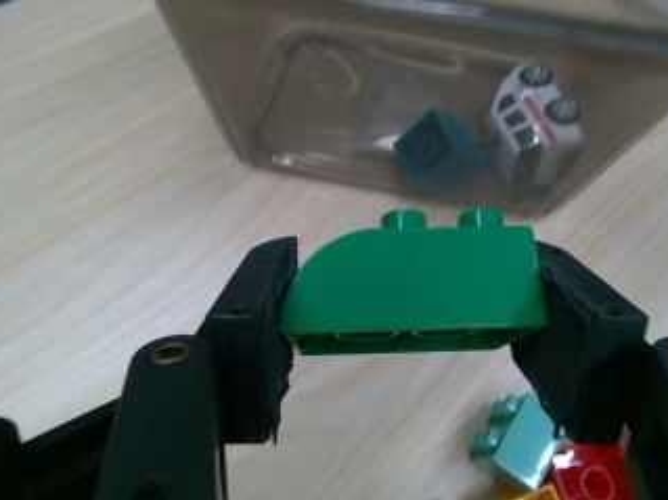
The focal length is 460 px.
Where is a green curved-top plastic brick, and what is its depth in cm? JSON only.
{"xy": [413, 287], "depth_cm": 7.8}
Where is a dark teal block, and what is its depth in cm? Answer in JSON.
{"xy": [434, 149], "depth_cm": 20.8}
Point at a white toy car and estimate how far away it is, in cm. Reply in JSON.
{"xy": [532, 111], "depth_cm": 17.3}
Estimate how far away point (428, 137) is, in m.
0.20
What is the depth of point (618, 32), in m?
0.13
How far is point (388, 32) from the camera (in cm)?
14.3
